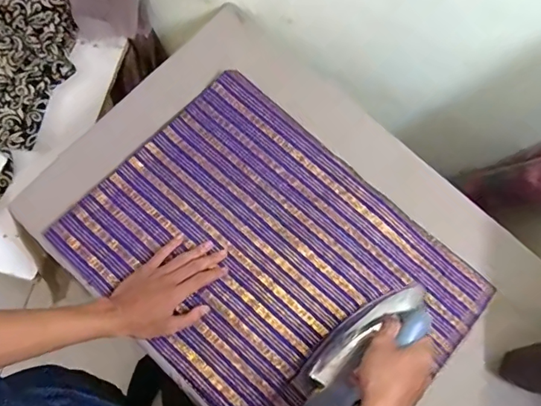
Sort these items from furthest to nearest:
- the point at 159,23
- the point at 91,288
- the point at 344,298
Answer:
1. the point at 159,23
2. the point at 344,298
3. the point at 91,288

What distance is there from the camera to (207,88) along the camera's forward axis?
2.293 feet

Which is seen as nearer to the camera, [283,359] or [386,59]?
[283,359]

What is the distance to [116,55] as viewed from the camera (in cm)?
82.7

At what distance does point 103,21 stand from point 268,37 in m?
0.311

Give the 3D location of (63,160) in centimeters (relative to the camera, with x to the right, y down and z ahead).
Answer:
(-30.0, -6.3, 64.1)

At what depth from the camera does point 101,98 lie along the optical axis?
2.638 ft

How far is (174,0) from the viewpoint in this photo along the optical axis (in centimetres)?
72.6

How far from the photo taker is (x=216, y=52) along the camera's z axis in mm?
710

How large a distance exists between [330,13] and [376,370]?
495 mm

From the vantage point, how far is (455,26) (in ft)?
2.444

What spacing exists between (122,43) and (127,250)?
0.427m

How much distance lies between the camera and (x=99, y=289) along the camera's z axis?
1.902ft

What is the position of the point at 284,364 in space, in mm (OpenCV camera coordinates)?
(16, 209, 600)

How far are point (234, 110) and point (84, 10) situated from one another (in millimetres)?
353

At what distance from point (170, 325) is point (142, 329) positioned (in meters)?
0.037

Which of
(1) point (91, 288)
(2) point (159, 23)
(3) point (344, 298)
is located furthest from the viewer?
(2) point (159, 23)

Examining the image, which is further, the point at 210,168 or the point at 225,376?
the point at 210,168

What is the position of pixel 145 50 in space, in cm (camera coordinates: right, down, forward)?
(-23.3, -28.1, 84.7)

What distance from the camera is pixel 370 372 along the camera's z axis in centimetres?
49.2

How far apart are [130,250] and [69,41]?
0.450 meters

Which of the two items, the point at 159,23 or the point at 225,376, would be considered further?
the point at 159,23

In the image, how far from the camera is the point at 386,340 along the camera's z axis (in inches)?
20.33
